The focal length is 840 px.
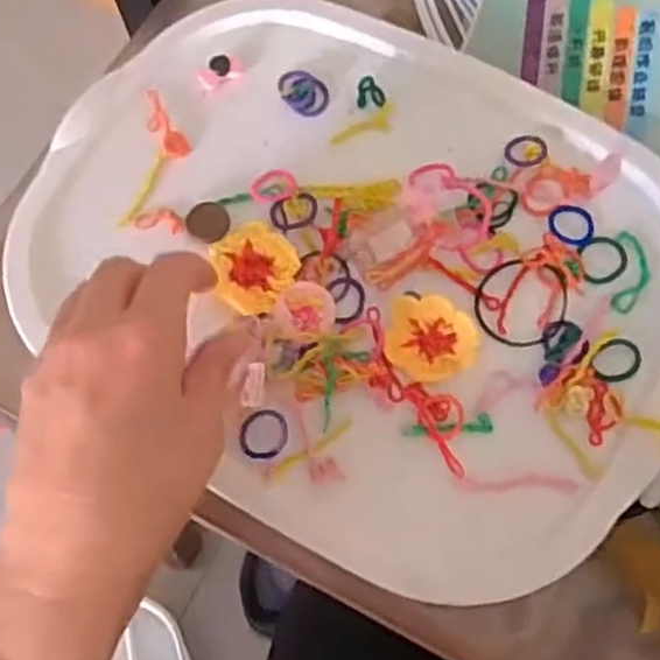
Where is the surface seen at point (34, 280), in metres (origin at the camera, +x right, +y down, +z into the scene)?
(-0.139, -0.023, 0.394)

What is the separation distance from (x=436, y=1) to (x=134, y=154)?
0.179 meters

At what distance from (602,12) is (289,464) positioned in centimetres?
27.0

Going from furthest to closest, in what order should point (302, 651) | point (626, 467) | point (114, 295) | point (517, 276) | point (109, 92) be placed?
point (302, 651) → point (109, 92) → point (517, 276) → point (626, 467) → point (114, 295)

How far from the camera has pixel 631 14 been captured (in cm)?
41.7

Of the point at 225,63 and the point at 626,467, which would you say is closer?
the point at 626,467

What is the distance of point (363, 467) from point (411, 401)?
3.7 cm

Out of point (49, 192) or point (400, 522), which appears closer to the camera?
point (400, 522)

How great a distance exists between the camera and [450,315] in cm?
36.3

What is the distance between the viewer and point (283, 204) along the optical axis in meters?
0.408

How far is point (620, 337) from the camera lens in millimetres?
378

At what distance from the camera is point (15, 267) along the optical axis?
39.6 centimetres

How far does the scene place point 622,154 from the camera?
404 millimetres

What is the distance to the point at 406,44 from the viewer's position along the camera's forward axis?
0.433 m

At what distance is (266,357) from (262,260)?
4.5 centimetres

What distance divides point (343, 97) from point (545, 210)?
0.116 m

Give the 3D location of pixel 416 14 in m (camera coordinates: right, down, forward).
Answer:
(0.047, -0.171, 0.459)

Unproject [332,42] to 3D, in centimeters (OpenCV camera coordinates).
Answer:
(0.1, -14.8, 43.6)

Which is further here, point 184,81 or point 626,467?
point 184,81

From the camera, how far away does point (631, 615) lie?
35.9cm

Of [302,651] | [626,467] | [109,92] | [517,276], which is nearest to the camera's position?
[626,467]

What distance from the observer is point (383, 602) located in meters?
0.349
